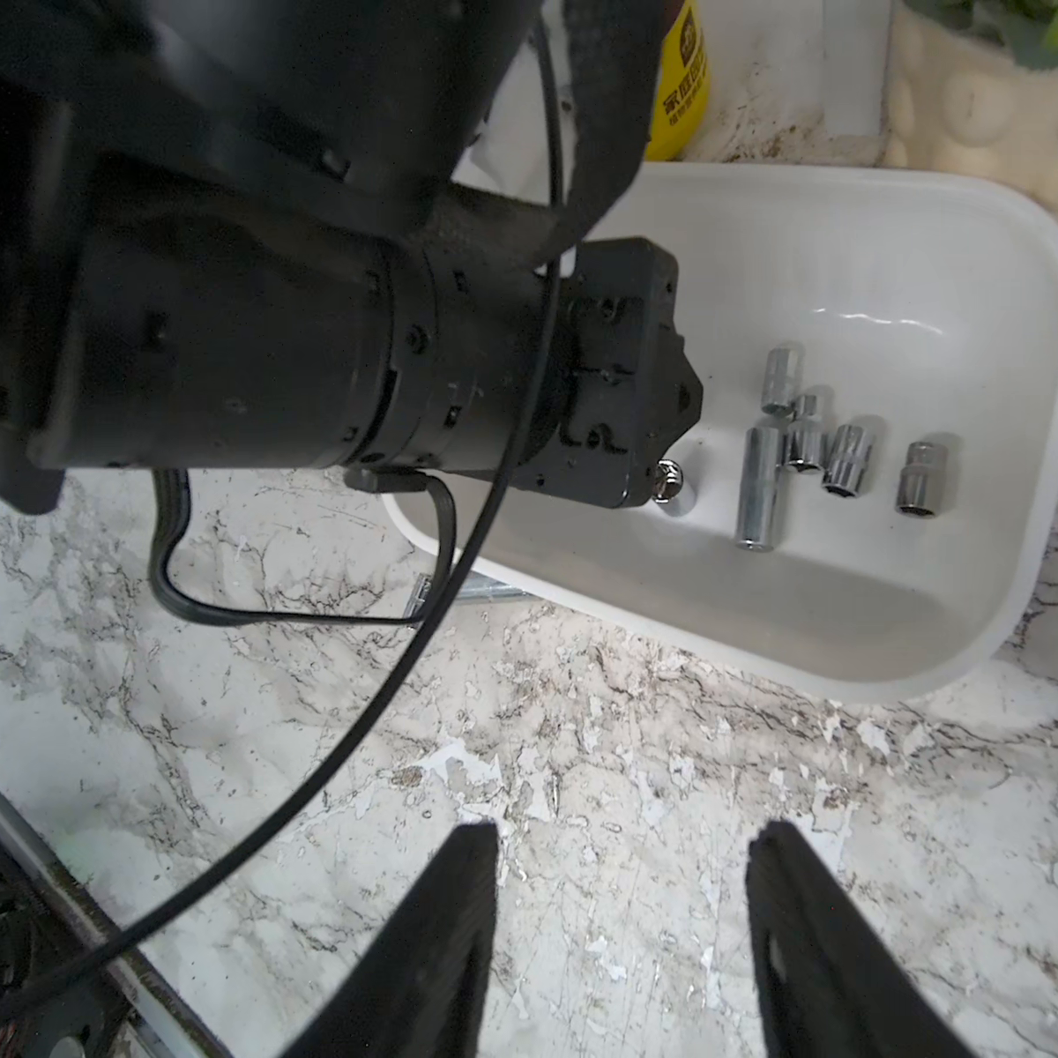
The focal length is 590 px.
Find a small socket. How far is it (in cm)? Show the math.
Position in the image: (928, 457)
Endpoints: (917, 517), (926, 441)
Size in the image = √((926 - 917)² + (517 - 441)²) = 77 px
Physical size ≈ 2.7 cm
Distance = focal length × physical size / size in the image = 590 × 2.7 / 77 = 20.7 cm
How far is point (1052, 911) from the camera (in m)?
0.198
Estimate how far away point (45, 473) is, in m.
0.091
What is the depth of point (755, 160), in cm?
28.0
